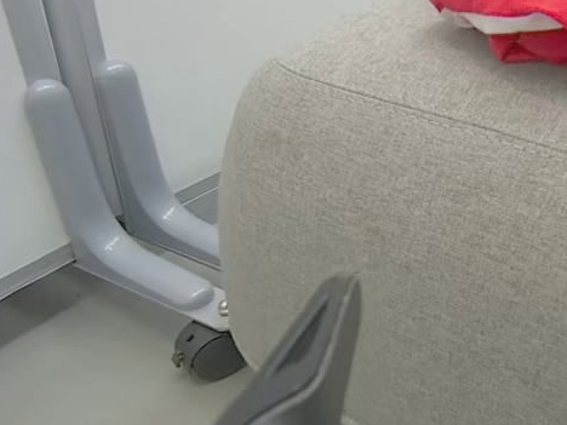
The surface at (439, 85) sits 0.29 meters from the camera.
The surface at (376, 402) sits 0.35 meters from the camera.
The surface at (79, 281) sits 0.71 meters from the camera.
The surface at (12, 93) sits 0.57 meters from the camera.
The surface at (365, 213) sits 0.30 meters from the camera.
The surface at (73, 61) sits 0.60 meters from the camera.
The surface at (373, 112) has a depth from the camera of 0.31 meters.
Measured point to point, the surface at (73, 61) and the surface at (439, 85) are 0.40 meters apart.
